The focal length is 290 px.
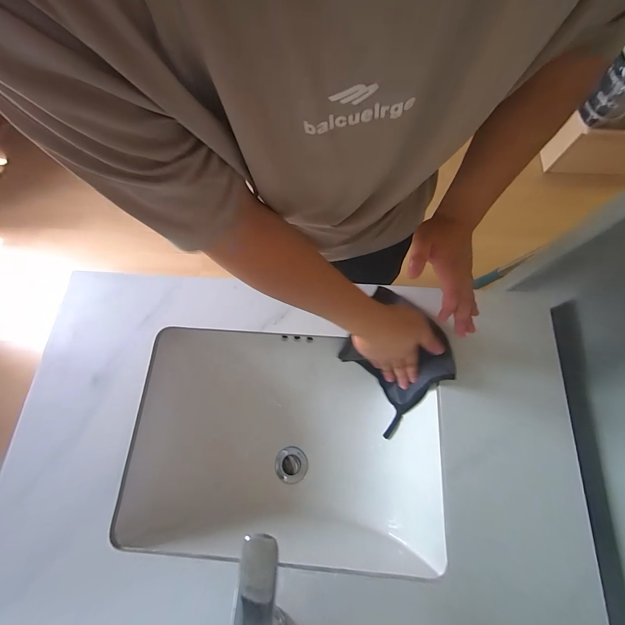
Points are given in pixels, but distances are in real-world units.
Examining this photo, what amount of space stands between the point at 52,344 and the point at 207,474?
12.46 inches

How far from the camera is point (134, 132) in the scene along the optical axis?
18.5 cm

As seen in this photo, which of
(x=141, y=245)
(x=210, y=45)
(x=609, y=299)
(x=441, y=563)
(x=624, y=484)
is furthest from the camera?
(x=141, y=245)

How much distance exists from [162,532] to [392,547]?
1.083 ft

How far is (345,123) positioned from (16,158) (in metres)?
2.032

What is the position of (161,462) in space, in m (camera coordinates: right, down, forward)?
(-0.228, 0.227, 0.443)

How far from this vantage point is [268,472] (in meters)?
0.509

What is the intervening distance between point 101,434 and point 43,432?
8.0 centimetres

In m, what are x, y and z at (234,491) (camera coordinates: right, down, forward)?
(-0.128, 0.296, 0.484)

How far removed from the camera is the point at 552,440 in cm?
40.9

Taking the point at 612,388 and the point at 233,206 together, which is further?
the point at 612,388

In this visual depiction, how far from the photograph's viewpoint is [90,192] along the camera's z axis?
1417 millimetres

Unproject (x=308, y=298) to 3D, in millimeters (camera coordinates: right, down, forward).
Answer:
(-4, -17, 362)

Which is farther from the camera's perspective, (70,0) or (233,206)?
(233,206)

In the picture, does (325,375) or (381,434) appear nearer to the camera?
(381,434)

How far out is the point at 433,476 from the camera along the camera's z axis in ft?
1.361

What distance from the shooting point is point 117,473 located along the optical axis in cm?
39.8

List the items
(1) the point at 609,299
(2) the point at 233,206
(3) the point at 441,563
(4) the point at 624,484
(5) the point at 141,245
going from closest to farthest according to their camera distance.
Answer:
(2) the point at 233,206 < (3) the point at 441,563 < (4) the point at 624,484 < (1) the point at 609,299 < (5) the point at 141,245

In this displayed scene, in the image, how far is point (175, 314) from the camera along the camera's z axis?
1.543ft

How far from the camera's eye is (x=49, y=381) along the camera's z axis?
17.21 inches

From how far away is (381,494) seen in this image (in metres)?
0.462

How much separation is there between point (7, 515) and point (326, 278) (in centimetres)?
50.2

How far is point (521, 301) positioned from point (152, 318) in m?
0.584
